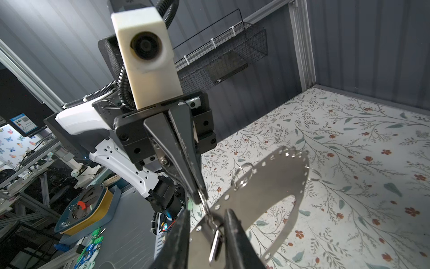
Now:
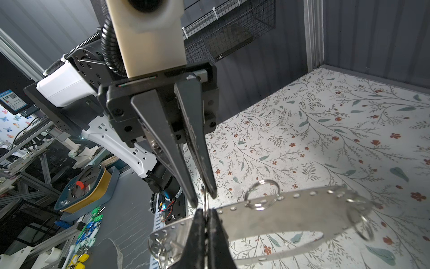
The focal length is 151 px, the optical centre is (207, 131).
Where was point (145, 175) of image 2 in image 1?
[147, 194]
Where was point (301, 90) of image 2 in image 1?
[296, 108]
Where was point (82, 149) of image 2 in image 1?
[85, 169]
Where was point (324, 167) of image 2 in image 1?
[322, 183]
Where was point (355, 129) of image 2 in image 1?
[349, 146]
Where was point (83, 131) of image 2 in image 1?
[90, 154]
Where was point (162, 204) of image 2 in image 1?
[164, 224]
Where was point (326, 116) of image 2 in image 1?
[321, 134]
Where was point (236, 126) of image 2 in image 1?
[236, 144]
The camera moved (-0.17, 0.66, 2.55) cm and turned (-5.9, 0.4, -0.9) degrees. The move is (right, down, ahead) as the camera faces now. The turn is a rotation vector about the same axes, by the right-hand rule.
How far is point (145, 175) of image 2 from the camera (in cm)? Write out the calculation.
In image 1: (147, 194)
Lens distortion: small
Without the rotation = (147, 194) rotated by (5.9, -0.4, 0.9) degrees = (147, 176)
Shift in x = 147 - 145 = 2 px, too small to triangulate
Depth by eye ≈ 43.9 cm
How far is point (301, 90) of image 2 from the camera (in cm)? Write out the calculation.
In image 1: (296, 108)
Lens distortion: small
Without the rotation = (296, 108) rotated by (5.9, -0.4, 0.9) degrees = (297, 93)
Shift in x = 297 - 301 = -4 px, too small to triangulate
Depth by eye ≈ 61.6 cm
